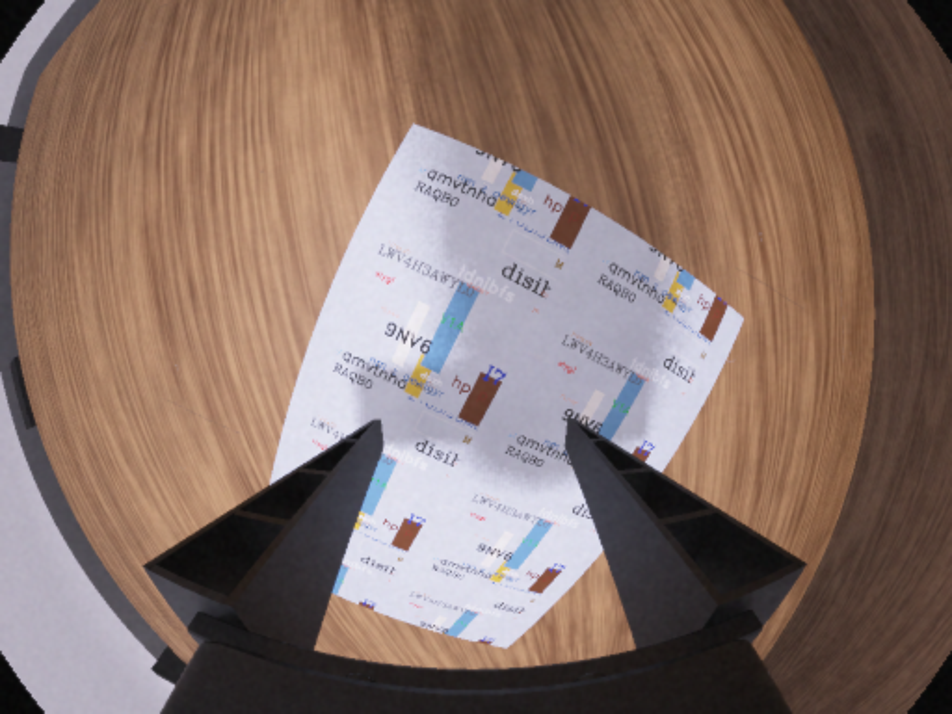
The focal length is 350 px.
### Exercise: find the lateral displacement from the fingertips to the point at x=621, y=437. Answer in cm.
Measured sideways from the fingers, the position of the point at x=621, y=437 is 8.0 centimeters to the right.

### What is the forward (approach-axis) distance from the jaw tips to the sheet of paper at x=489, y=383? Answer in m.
The forward offset of the sheet of paper at x=489, y=383 from the gripper's fingertips along the tool axis is 0.024 meters.

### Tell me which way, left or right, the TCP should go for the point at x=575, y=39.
For alignment with the point at x=575, y=39, the direction of travel is right.

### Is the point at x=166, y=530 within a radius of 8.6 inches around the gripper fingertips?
no

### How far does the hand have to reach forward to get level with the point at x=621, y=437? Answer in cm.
Only counting the approach direction, the point at x=621, y=437 is forward of the fingertip plane by 2.3 centimeters.

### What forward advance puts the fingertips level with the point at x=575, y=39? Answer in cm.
The along-axis distance from the fingertips to the point at x=575, y=39 works out to 3.2 centimeters.

